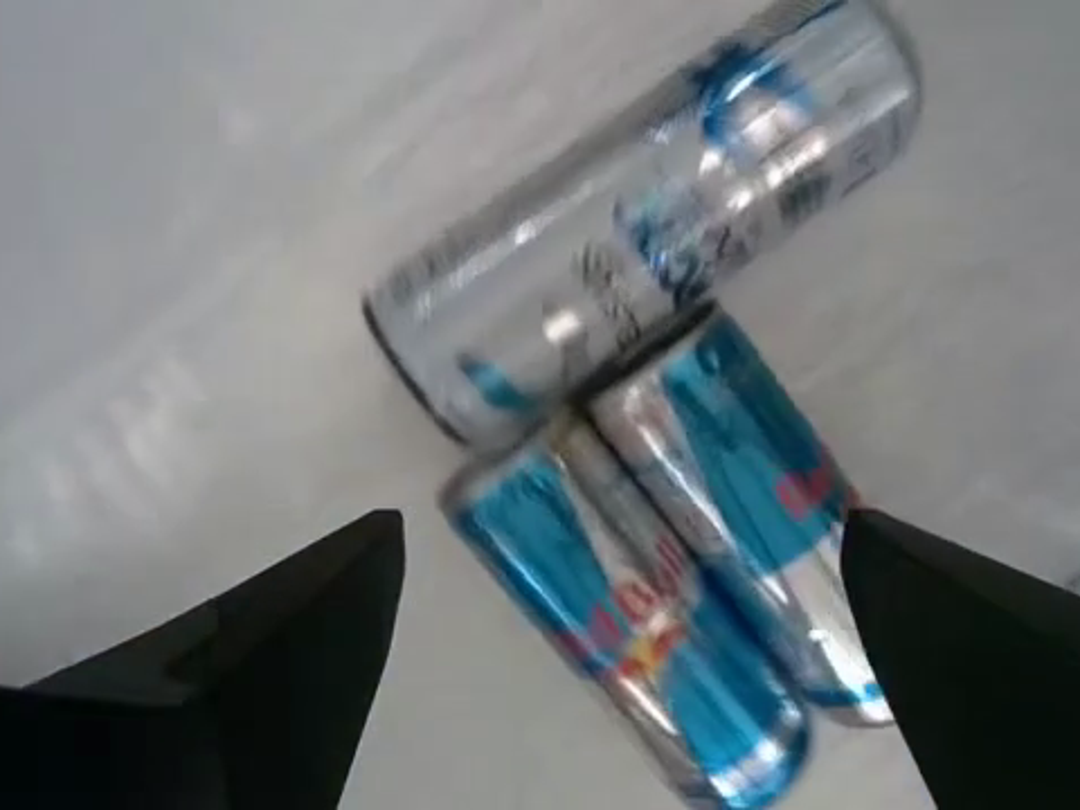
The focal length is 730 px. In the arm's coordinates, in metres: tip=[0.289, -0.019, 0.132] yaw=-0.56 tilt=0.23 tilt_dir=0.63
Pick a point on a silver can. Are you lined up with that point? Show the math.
Silver can: at (644, 226)
Going straight down, the gripper lands at: (560, 441)
Offset right in the image ≈ 0.020 m
Offset up in the image ≈ 0.055 m
Image right, in the arm's axes = (cos(yaw), sin(yaw)) = (cos(-0.56), sin(-0.56)) = (0.847, -0.531)
Image up, in the arm's axes = (-sin(yaw), cos(yaw)) = (0.531, 0.847)
Move = offset right × image right + offset up × image up = 0.020 × (0.847, -0.531) + 0.055 × (0.531, 0.847) = (0.046, 0.036) m
Goal = tip + move = (0.289, -0.019) + (0.046, 0.036) = (0.335, 0.017) m
Distance to move = √(0.046² + 0.036²) = 0.058 m
Lined up (within 0.02 m)? 0.058 ≥ 0.02, so no
